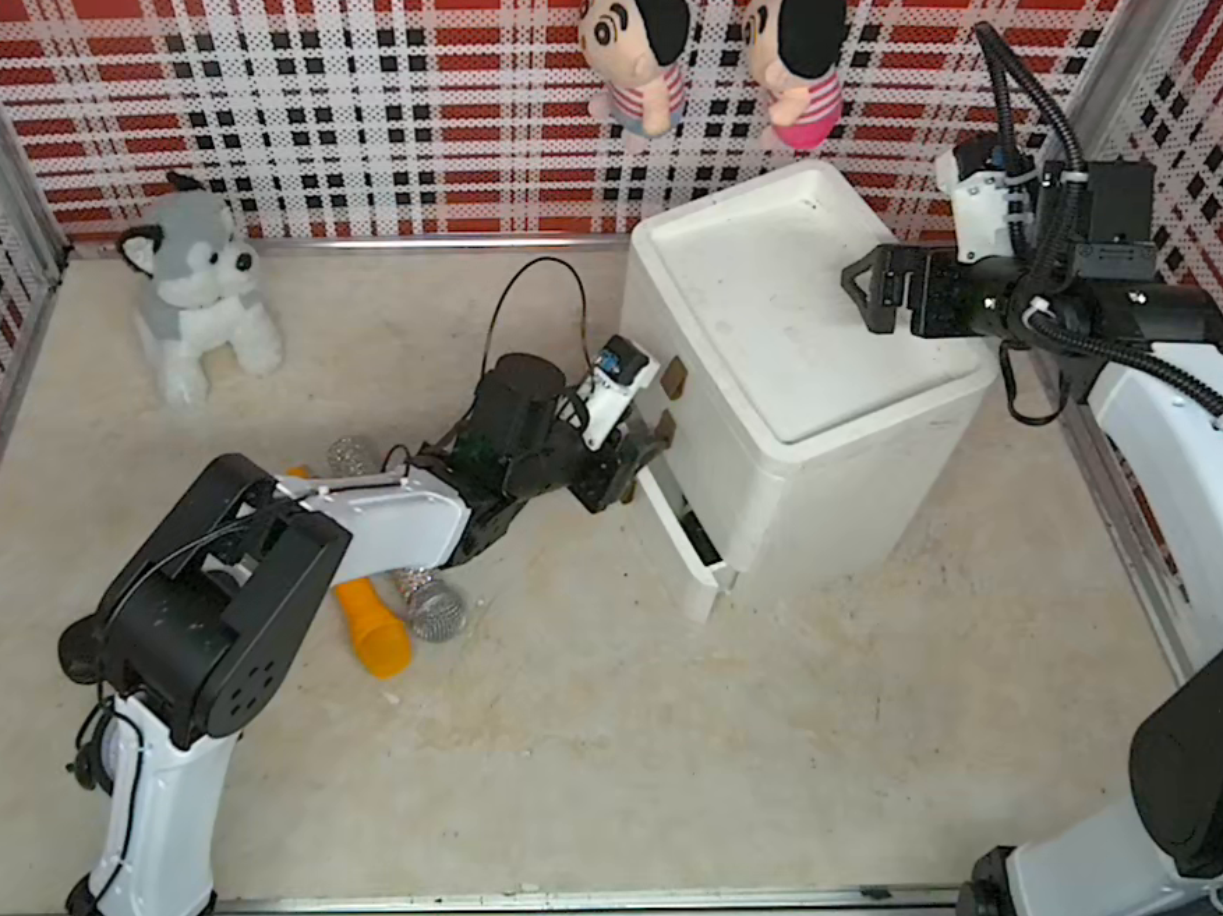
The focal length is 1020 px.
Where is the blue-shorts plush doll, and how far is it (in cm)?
(636, 21), 93.0 cm
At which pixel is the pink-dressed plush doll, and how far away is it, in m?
(794, 28), 0.937 m
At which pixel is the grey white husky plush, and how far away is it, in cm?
(193, 313), 102.7 cm
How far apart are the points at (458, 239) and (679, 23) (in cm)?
41.6
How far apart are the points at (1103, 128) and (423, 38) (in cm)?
73.6
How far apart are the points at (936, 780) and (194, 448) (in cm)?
76.5
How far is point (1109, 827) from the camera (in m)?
0.560
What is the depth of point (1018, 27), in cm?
105.7
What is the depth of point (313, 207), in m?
1.260
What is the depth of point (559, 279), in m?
0.812
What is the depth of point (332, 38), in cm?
106.7
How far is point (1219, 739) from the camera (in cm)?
44.9
